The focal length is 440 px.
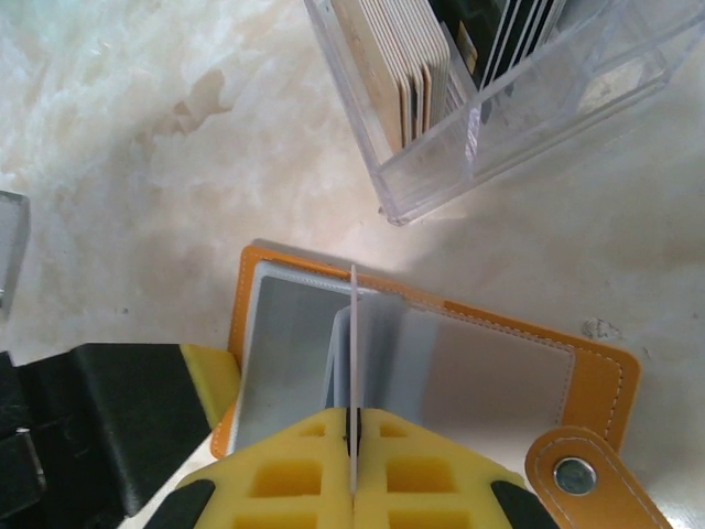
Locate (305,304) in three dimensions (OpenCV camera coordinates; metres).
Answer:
(-0.020, 0.015, 0.184)

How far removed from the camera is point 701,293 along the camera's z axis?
118 mm

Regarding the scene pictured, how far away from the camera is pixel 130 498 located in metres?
0.137

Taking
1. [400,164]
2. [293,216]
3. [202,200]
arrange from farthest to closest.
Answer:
[202,200] > [293,216] > [400,164]

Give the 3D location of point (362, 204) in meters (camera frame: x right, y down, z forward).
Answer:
(0.004, -0.026, 0.174)

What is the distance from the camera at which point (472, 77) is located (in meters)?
0.104

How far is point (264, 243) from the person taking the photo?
0.201 metres

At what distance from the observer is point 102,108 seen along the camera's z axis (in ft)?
0.905

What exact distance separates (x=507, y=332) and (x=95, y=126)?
28.2cm

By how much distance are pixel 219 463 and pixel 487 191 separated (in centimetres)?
12.0

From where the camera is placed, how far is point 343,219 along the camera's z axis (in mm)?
179

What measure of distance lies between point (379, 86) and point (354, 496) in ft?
0.331

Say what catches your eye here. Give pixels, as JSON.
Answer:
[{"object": "clear plastic box", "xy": [485, 122]}]

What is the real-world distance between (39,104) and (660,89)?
0.386 m

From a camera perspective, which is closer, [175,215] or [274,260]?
[274,260]

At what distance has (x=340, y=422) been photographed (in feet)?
0.271

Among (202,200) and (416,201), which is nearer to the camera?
(416,201)

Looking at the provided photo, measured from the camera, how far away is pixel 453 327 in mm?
153
